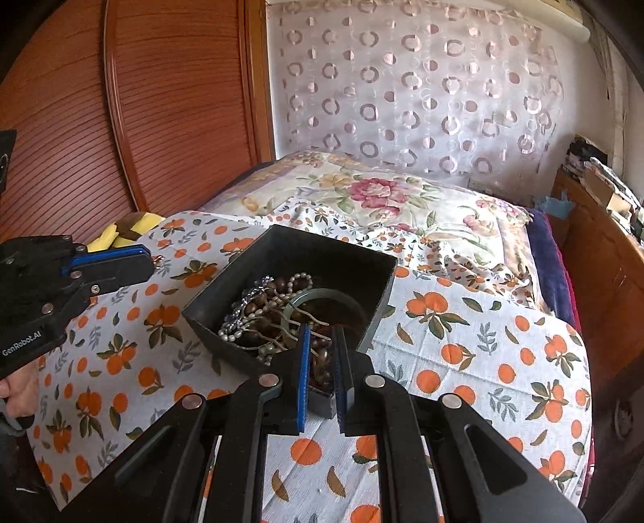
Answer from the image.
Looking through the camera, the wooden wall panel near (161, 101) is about 0.612m away.
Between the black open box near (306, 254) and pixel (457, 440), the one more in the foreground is pixel (457, 440).
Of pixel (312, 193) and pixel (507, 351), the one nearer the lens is pixel (507, 351).
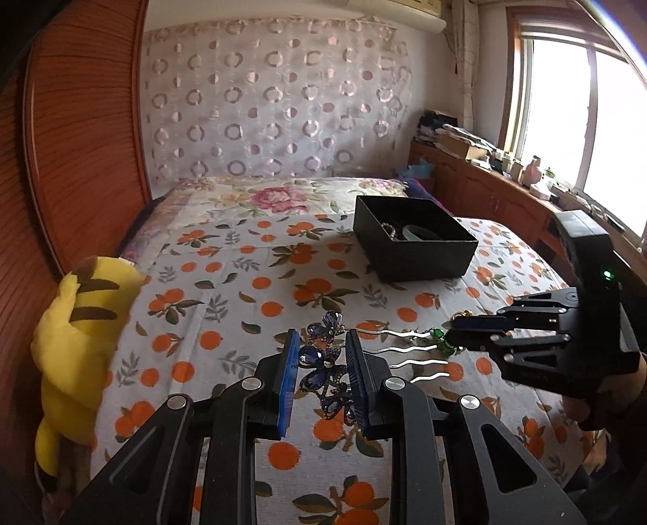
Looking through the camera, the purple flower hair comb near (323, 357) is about 0.123m away.
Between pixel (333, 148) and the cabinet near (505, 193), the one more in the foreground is the cabinet near (505, 193).
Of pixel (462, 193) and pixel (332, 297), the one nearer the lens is pixel (332, 297).
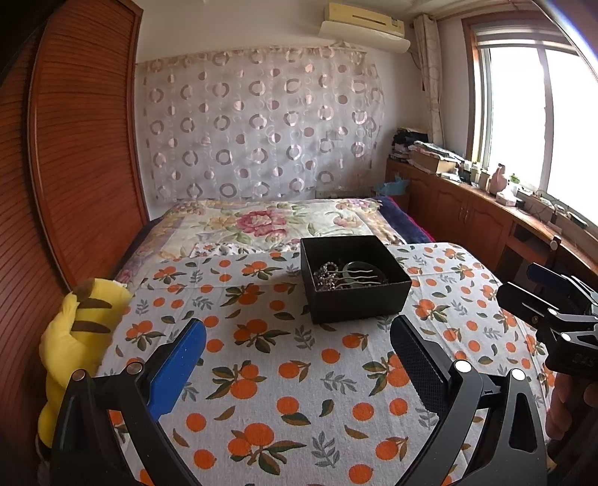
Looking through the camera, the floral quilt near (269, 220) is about 1.209m away.
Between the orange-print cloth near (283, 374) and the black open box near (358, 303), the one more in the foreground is the orange-print cloth.
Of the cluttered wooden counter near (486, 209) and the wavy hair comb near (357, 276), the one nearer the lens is the wavy hair comb.
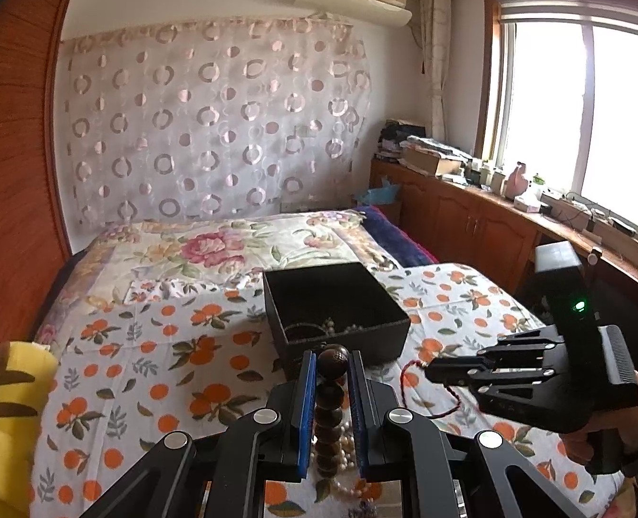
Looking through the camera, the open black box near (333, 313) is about 0.362m away.
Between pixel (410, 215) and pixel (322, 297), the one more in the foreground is pixel (322, 297).
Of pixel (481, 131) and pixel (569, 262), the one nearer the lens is pixel (569, 262).
